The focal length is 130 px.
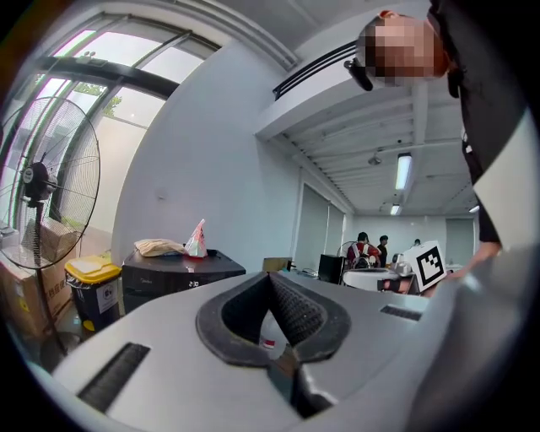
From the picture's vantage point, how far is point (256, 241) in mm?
1653

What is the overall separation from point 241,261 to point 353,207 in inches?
189.29

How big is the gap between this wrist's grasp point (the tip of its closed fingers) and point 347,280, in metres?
0.177

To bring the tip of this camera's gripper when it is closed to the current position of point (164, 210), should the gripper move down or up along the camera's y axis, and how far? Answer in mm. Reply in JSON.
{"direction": "up", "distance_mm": 72}

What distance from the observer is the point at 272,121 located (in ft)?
4.451

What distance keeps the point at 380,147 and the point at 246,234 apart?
246.6cm

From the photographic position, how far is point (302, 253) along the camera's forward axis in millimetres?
2624

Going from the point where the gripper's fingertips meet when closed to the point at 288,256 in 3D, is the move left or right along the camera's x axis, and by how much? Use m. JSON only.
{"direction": "right", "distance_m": 0.316}

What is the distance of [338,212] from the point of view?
13.675 ft

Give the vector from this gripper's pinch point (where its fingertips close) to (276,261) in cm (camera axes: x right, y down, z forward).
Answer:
(8.4, 68.4, 174.5)

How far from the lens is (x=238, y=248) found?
4.826ft

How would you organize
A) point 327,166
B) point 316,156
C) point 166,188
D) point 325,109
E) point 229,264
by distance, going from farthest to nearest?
point 327,166 → point 316,156 → point 325,109 → point 166,188 → point 229,264

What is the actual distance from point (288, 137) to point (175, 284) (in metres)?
2.267

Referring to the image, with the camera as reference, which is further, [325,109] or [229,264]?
[325,109]

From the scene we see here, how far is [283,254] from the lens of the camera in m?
2.019

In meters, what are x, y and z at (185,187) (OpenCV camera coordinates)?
(-0.815, -0.239, 1.077)

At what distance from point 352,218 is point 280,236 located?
418.4 cm

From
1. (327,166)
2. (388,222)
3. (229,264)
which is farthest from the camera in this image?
(388,222)

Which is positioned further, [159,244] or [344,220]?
[344,220]

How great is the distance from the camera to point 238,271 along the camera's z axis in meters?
0.640

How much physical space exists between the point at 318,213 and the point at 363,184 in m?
1.421

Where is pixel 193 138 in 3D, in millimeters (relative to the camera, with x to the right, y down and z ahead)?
(-794, -767, 1094)

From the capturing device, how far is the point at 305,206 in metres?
2.667

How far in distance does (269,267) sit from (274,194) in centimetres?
107.8

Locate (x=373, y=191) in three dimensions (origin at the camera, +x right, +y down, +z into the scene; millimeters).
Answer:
(2906, -608, 2990)

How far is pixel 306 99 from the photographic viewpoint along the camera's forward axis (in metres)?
0.988

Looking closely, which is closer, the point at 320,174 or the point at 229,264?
the point at 229,264
